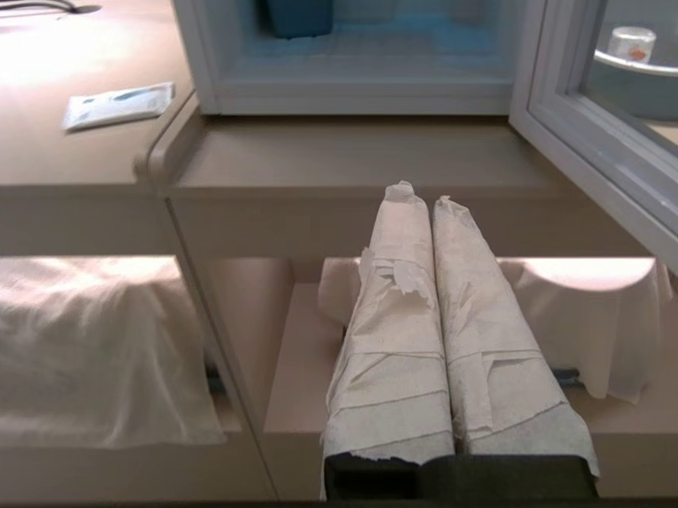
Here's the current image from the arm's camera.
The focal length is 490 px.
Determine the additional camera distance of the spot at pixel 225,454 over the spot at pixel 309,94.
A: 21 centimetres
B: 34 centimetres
B
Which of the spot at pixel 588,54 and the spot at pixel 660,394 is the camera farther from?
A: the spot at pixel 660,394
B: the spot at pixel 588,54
A
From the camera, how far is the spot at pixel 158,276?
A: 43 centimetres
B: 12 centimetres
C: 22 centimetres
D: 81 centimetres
D
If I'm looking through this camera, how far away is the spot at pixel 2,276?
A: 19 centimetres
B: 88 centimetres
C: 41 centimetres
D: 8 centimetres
B
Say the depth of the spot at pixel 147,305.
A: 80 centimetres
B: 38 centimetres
A
